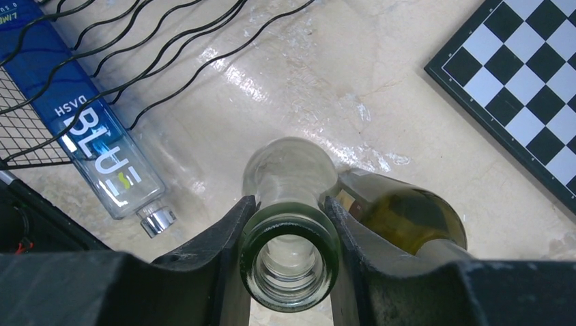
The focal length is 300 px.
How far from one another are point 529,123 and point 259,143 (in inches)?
13.13

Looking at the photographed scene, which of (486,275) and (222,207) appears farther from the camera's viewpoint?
(222,207)

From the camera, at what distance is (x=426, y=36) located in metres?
0.370

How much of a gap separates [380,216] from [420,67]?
0.857 feet

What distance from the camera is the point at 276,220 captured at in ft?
0.301

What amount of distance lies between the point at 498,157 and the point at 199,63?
0.402m

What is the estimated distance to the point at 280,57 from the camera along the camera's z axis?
0.374 metres

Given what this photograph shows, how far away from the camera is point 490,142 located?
1.233ft

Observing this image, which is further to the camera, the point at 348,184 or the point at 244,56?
the point at 244,56

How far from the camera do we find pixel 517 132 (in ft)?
1.165

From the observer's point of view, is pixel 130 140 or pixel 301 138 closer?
pixel 130 140

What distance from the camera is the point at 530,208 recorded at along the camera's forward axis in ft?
1.246

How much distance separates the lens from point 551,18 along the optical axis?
34.8 cm

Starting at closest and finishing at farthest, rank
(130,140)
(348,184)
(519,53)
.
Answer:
(348,184) → (130,140) → (519,53)

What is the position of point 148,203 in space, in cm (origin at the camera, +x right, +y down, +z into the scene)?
(-14.9, 4.3, 31.7)

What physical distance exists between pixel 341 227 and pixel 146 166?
0.885ft

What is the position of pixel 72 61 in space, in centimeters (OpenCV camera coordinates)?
(-22.6, -10.6, 31.2)

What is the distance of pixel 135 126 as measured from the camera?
1.246ft

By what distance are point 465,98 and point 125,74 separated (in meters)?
0.422

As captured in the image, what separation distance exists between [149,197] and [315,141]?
204 millimetres

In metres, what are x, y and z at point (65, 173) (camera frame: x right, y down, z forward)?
(-0.288, 0.013, 0.385)

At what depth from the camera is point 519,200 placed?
14.95 inches

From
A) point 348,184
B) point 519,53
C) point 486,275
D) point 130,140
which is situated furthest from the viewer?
point 519,53
